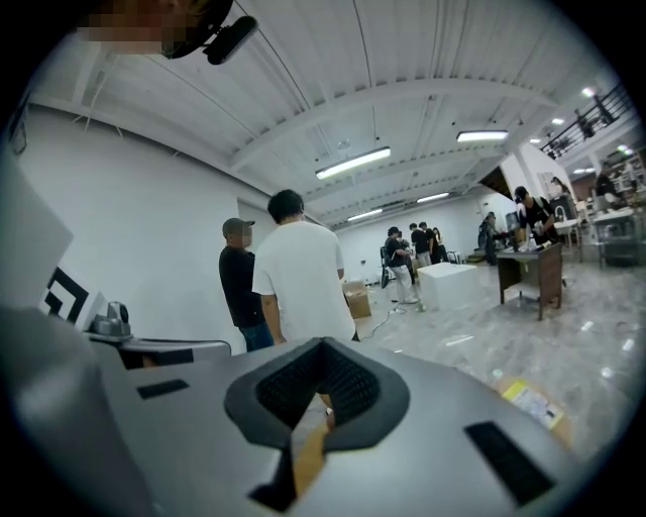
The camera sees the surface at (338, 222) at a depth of 460.9cm.
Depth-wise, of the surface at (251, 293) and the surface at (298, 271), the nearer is the surface at (298, 271).
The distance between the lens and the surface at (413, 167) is 257.8cm.
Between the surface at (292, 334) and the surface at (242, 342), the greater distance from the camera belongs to the surface at (242, 342).
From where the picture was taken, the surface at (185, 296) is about 104.8cm away.
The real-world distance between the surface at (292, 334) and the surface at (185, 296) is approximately 110.9cm.
